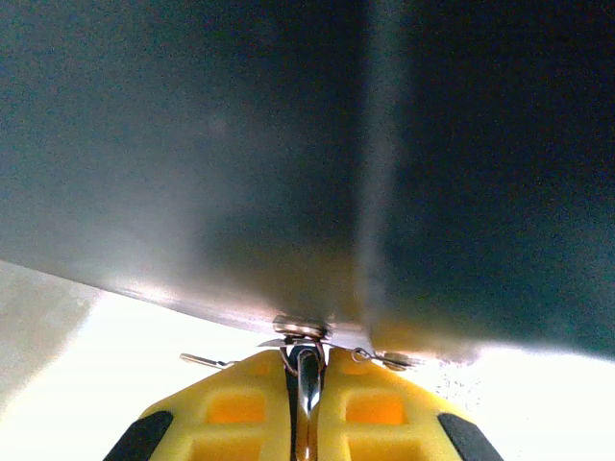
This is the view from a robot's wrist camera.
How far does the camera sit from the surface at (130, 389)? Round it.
12 cm.
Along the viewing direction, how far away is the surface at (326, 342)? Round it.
9 cm.
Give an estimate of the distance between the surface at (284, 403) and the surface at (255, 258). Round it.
3 cm.
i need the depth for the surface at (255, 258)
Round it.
6 cm.
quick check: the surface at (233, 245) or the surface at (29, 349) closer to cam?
The surface at (233, 245).
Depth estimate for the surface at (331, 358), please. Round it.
9 cm.
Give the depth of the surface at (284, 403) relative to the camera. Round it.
7 cm.
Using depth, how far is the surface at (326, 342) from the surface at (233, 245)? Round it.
4 cm.
